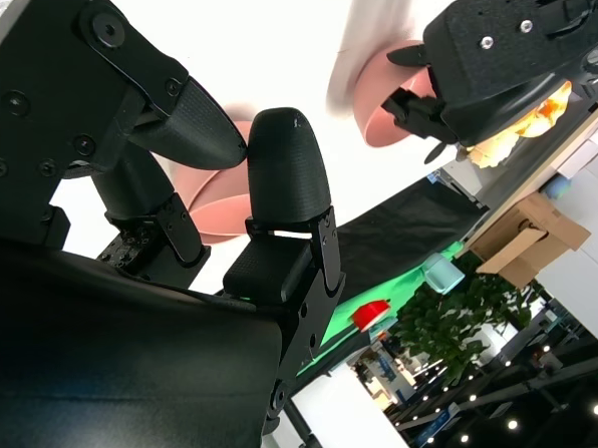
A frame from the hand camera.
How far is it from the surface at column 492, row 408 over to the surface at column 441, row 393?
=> 0.59 m
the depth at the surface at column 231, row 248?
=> 0.50 m
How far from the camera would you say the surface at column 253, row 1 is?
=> 0.26 m
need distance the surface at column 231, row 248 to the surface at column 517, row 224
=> 1.85 m
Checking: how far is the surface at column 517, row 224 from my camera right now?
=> 1.94 m
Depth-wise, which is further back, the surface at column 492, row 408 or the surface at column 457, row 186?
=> The surface at column 492, row 408
